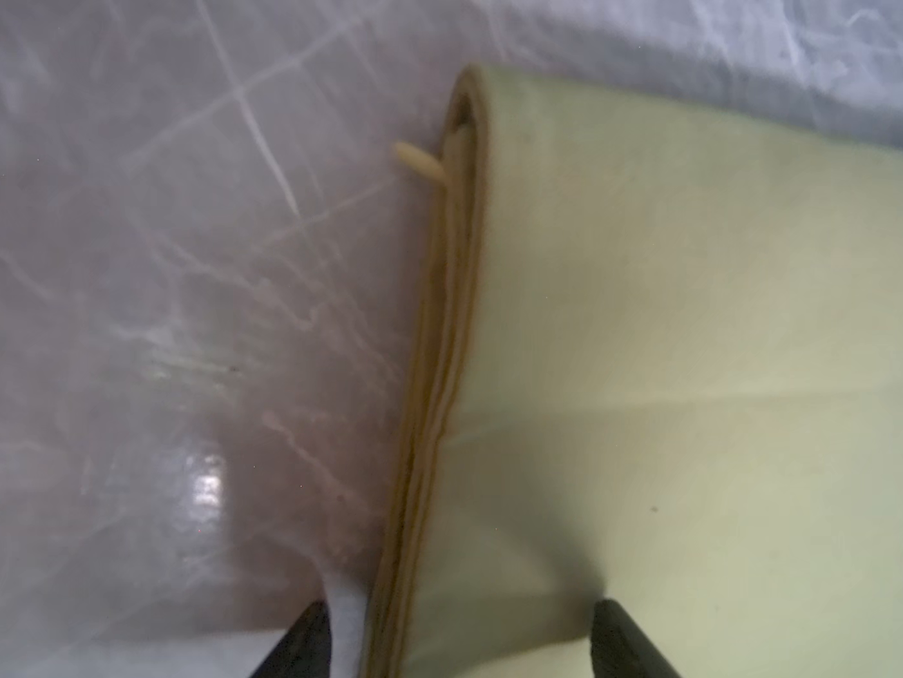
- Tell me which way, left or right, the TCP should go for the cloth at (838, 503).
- right
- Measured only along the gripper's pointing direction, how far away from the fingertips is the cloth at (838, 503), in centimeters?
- 1.9 centimeters
